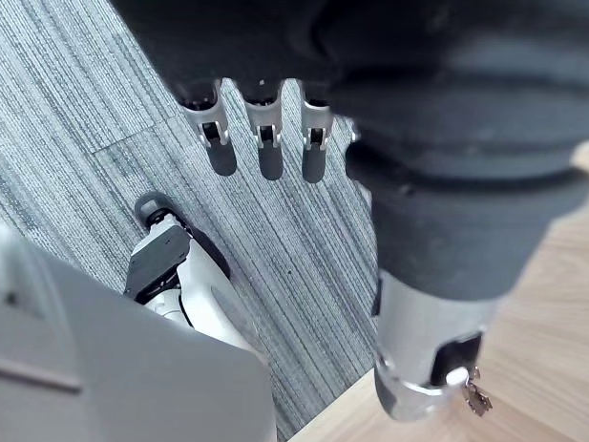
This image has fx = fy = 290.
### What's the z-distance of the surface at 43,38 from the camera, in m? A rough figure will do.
The surface at 43,38 appears at a camera distance of 0.43 m.

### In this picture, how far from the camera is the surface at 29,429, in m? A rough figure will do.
Relative to the camera, the surface at 29,429 sits at a depth of 0.06 m.

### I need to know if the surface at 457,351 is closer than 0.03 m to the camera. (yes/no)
no

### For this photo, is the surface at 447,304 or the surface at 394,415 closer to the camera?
The nearer to the camera, of the surface at 447,304 and the surface at 394,415, is the surface at 447,304.

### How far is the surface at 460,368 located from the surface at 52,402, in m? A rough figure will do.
The surface at 460,368 and the surface at 52,402 sit about 0.09 m from each other.

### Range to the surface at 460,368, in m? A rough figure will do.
The camera sees the surface at 460,368 at a depth of 0.06 m.

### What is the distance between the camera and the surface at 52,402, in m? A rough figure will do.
The estimated depth of the surface at 52,402 from the camera is 0.07 m.

